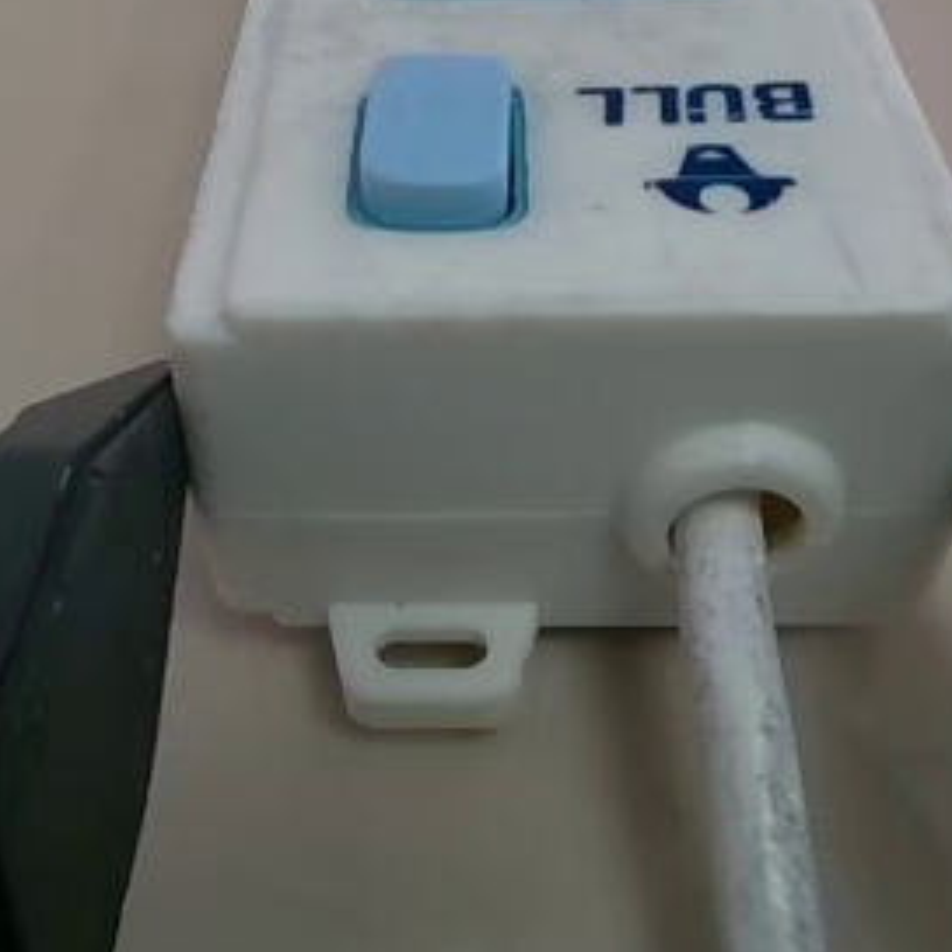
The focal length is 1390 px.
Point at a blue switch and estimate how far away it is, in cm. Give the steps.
Pixel: (435, 127)
Endpoints: (358, 143), (519, 143)
Size in the image = 519 - 358 = 161 px
Actual size ~ 1.1 cm
Distance from the camera = focal length * actual size / size in the image = 1390 * 1.1 / 161 = 9.5 cm
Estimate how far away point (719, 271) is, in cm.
9.1
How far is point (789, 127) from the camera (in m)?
0.103
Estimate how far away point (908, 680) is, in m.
0.104
